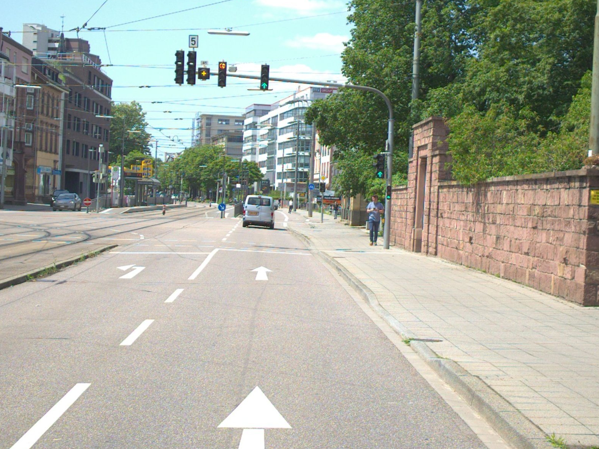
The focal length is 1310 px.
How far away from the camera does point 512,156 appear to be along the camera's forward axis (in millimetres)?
27456

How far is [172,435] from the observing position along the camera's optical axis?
8.54 m

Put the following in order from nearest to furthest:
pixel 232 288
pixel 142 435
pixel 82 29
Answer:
pixel 142 435 → pixel 232 288 → pixel 82 29

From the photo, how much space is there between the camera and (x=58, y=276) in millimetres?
25233

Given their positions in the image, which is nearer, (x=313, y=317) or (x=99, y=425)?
(x=99, y=425)

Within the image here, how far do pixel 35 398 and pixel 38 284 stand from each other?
13.6 metres

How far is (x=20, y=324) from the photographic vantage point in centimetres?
1582

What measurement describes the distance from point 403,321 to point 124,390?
6442mm

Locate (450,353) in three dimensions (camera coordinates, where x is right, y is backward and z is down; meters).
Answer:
(1.49, -12.97, 1.27)

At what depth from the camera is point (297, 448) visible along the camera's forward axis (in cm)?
805

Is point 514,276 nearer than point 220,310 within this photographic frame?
No

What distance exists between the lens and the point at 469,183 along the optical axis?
103ft

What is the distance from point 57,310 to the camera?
58.7 ft

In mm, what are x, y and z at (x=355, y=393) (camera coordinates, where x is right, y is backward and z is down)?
(441, -10235, 1318)

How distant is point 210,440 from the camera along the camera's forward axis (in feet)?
27.5

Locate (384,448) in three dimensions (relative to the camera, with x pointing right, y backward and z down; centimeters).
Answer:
(53, -817, 139)

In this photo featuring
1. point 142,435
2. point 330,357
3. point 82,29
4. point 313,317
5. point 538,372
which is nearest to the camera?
point 142,435

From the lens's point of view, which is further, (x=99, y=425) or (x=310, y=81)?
(x=310, y=81)

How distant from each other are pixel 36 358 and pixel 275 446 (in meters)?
4.97

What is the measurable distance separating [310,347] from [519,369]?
3045mm

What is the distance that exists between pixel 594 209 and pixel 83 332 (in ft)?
26.3

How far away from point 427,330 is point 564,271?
20.1 feet

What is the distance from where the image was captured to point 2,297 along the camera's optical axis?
19920 mm
